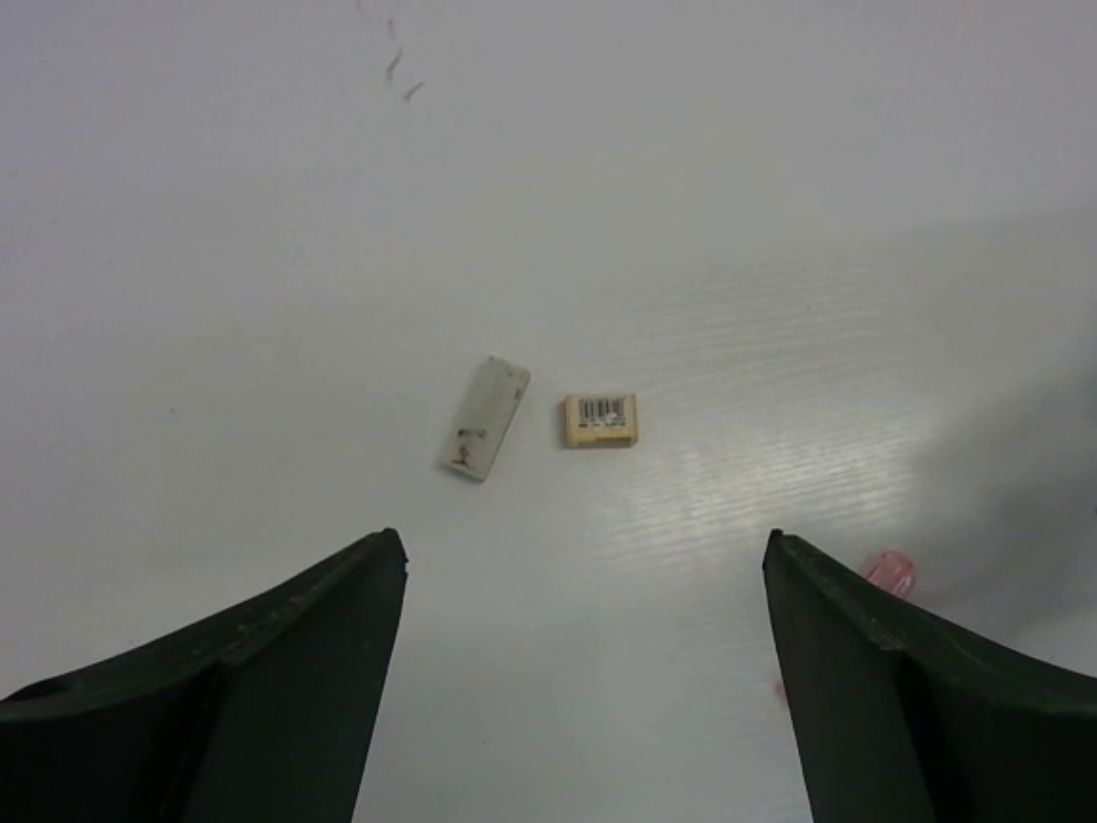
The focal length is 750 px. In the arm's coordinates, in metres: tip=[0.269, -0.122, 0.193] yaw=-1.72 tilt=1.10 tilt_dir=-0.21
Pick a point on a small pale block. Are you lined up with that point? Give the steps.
Small pale block: pixel (487, 409)
Where the gripper would land if lowered vertically: (552, 593)
Gap right in the picture ≈ -0.030 m
Gap up in the picture ≈ 0.080 m
Picture right, in the arm's axes = (cos(yaw), sin(yaw)) = (cos(-1.72), sin(-1.72)) = (-0.149, -0.989)
Picture up, in the arm's axes = (-sin(yaw), cos(yaw)) = (0.989, -0.149)
Move = gap right × picture right + gap up × picture up = -0.030 × (-0.149, -0.989) + 0.080 × (0.989, -0.149) = (0.084, 0.018) m
Goal = tip + move = (0.269, -0.122) + (0.084, 0.018) = (0.353, -0.104) m
Distance to move = √(0.084² + 0.018²) = 0.086 m
Lined up (within 0.02 m)? 0.086 ≥ 0.02, so no
